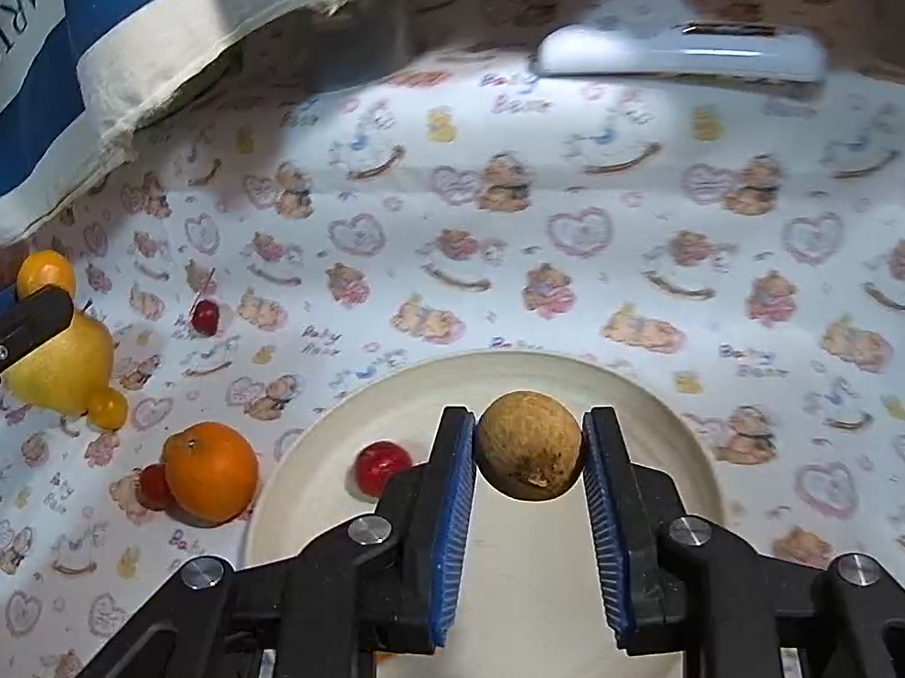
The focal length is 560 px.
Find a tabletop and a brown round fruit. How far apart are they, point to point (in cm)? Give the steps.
Tabletop: at (847, 301), depth ≈ 28.8 cm
Brown round fruit: at (528, 442), depth ≈ 11.0 cm
Gap in the image plane ≈ 18.6 cm
Depth gap = 28.8 − 11.0 = 17.8 cm
Distance = √(gap in the image plane² + depth gap²) = √(18.6² + 17.8²) = 25.7 cm
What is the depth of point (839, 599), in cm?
5.8
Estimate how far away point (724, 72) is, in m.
0.234
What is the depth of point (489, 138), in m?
0.275
